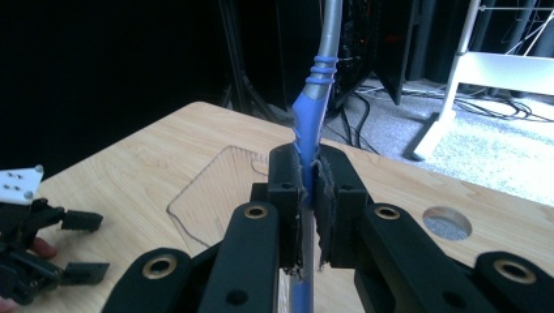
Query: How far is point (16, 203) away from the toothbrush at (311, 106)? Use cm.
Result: approx 29 cm
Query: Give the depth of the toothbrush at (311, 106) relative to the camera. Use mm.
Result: The toothbrush at (311, 106) sits about 92 mm away.
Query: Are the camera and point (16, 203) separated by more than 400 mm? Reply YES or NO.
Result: NO
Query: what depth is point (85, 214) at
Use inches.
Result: Roughly 14 in.
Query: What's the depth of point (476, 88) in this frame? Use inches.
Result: The depth is 67 in.
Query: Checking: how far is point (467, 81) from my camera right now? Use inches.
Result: About 54 in from the camera.
